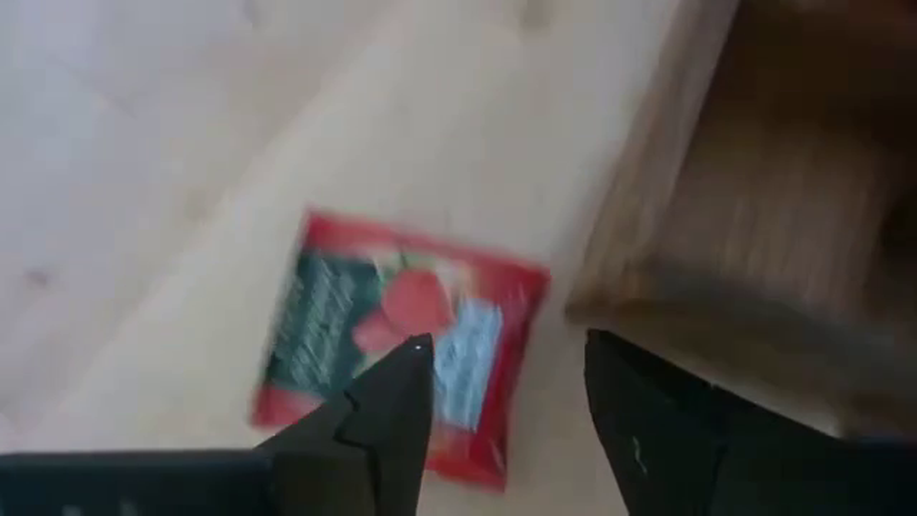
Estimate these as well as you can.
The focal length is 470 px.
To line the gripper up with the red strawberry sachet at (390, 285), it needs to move 1.2 inches to the left.
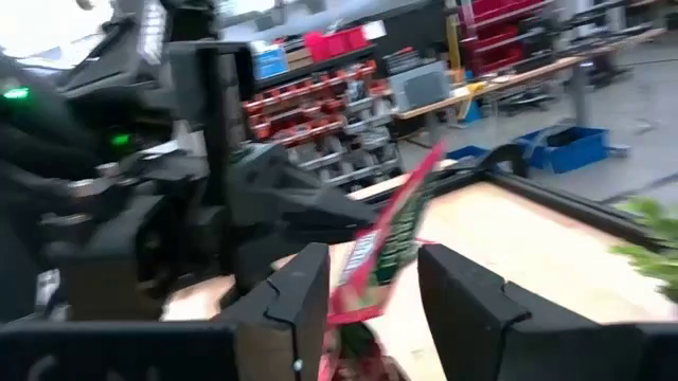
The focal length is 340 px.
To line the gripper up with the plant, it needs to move 6.4 inches to the right.
